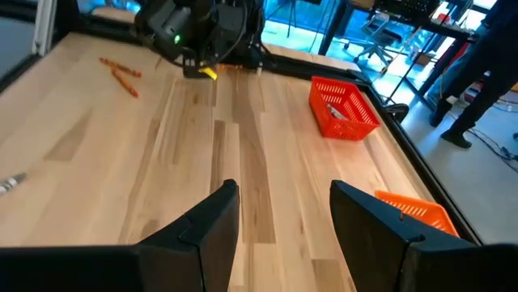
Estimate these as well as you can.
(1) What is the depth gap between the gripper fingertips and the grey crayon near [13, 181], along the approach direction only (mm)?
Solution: 166
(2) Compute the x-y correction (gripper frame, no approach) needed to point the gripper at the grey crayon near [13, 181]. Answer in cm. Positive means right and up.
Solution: [-29.7, -8.6]
